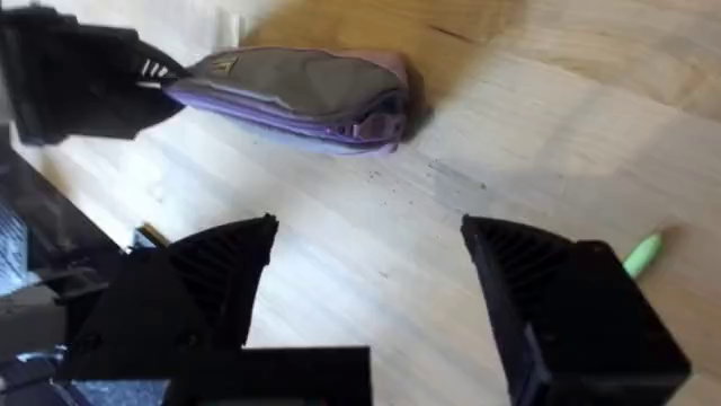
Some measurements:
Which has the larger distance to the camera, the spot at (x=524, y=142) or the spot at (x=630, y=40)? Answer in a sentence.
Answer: The farther one is the spot at (x=524, y=142).
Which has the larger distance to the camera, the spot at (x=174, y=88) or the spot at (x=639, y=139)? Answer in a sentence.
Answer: The farther one is the spot at (x=174, y=88).
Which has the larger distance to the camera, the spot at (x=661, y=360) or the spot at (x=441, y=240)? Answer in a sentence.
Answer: The farther one is the spot at (x=441, y=240).
